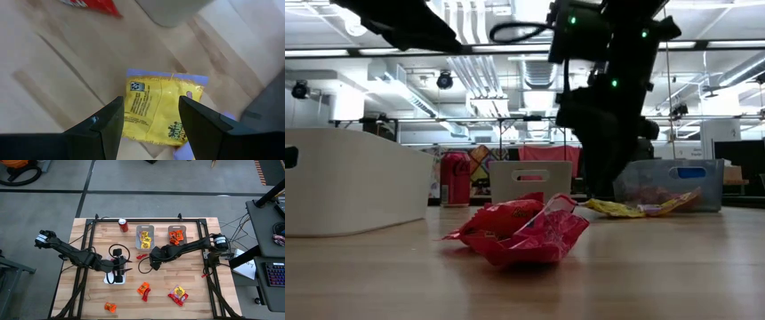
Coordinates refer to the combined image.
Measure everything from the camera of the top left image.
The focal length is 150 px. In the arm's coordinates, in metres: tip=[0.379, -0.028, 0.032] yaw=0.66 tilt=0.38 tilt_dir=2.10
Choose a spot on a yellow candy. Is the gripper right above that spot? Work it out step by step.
Yellow candy: pixel (158, 110)
Going straight down, the gripper lands at: (152, 100)
Gap right in the image ≈ 0.006 m
Gap up in the image ≈ -0.011 m
Image right, in the arm's axes = (cos(yaw), sin(yaw)) = (cos(0.66), sin(0.66)) = (0.790, 0.613)
Image up, in the arm's axes = (-sin(yaw), cos(yaw)) = (-0.613, 0.790)
Move = gap right × image right + gap up × image up = 0.006 × (0.790, 0.613) + (-0.011) × (-0.613, 0.790) = (0.011, -0.005) m
New position = tip + move = (0.379, -0.028) + (0.011, -0.005) = (0.390, -0.033) m
Distance to move = √(0.011² + (-0.005)²) = 0.012 m
Lined up (within 0.02 m)? 0.012 < 0.02, so yes
